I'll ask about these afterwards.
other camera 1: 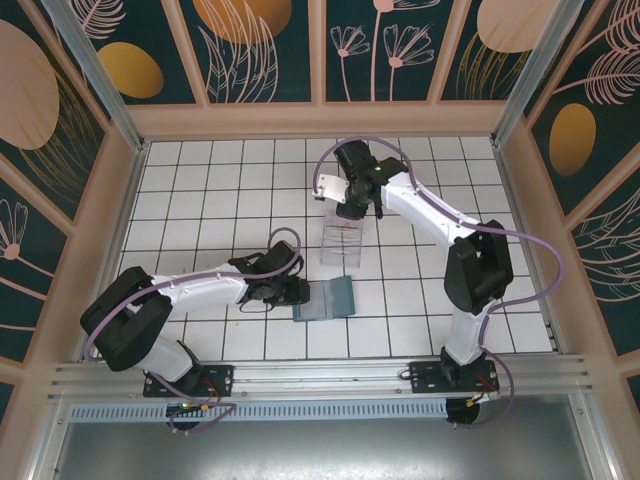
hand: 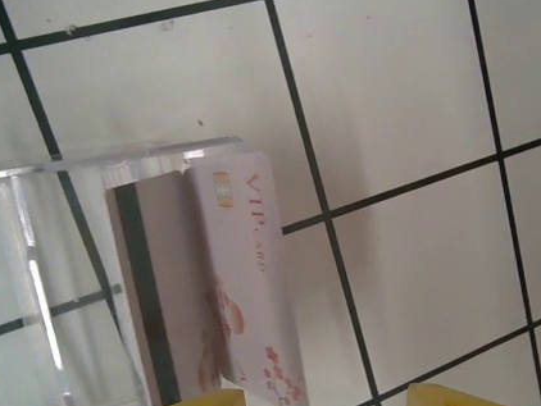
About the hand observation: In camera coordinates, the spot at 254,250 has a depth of 17 cm.
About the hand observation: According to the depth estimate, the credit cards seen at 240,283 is 18 cm from the camera.
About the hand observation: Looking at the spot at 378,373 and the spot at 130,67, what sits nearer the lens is the spot at 130,67.
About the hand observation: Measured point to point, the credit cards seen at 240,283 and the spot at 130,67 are 10 cm apart.
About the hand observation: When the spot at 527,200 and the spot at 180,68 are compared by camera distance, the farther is the spot at 527,200.
